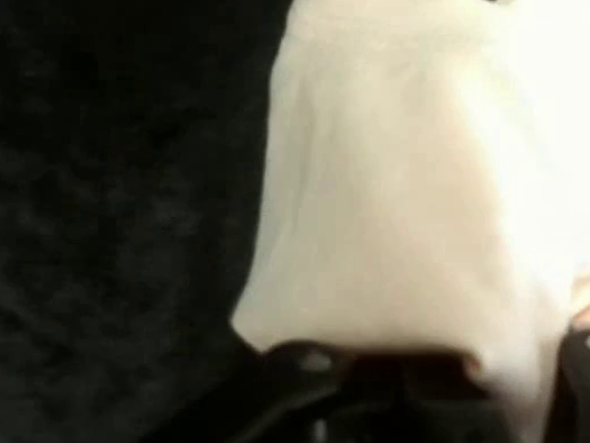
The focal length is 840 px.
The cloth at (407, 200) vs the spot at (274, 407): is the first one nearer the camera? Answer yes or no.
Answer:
No.
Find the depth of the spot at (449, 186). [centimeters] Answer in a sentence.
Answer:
I'd estimate 13.4 cm.
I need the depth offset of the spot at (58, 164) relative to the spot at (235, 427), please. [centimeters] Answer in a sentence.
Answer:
The spot at (58, 164) is 11.6 cm farther back.
